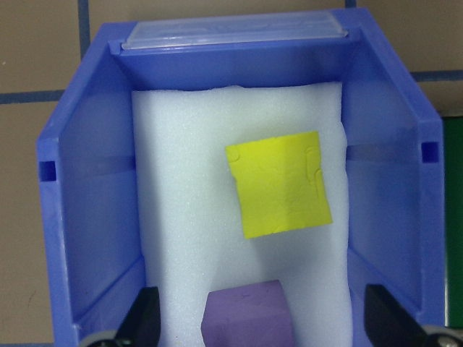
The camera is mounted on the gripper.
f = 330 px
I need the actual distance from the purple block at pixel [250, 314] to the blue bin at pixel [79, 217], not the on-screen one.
Approx. 5 inches.
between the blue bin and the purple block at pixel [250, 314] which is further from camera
The purple block.
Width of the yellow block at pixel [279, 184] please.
Approx. 2 inches.
